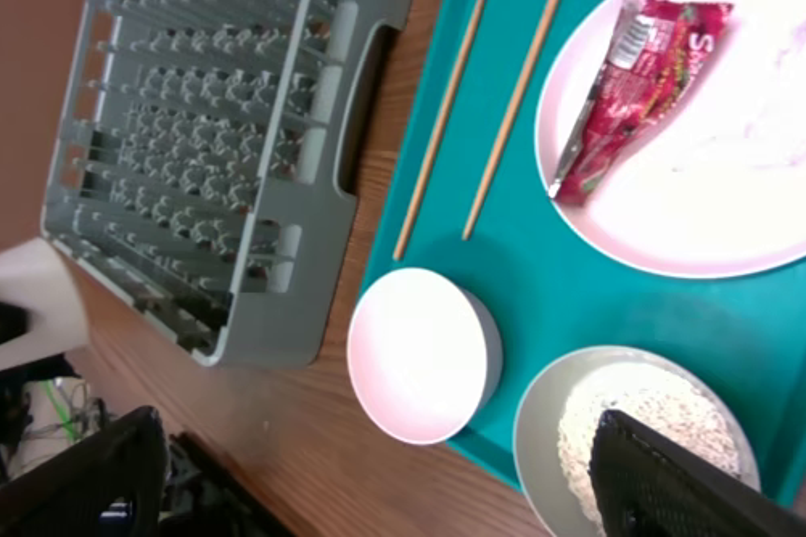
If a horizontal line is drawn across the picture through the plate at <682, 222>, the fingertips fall below it.
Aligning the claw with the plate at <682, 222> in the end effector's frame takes 0.17 m to the right and 0.04 m down.
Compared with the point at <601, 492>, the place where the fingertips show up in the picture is higher.
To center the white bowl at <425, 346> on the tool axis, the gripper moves 0.03 m to the right and 0.16 m down.
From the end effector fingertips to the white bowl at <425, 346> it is 0.30 m.
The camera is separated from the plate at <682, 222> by 0.30 m.
